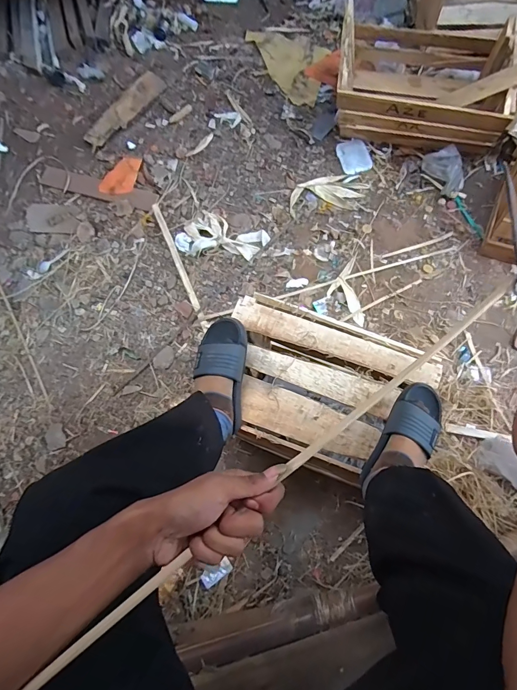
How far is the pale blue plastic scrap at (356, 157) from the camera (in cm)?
156.8
